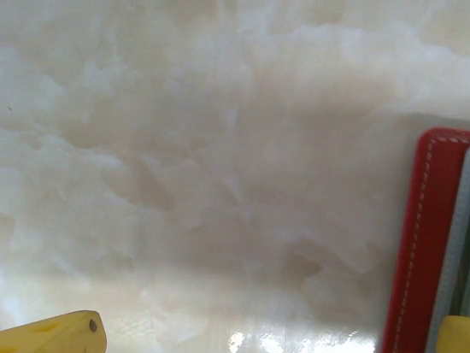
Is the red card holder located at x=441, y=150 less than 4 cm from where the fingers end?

no

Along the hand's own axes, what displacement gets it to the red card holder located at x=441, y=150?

5.0 cm right, 4.4 cm up and 2.6 cm forward

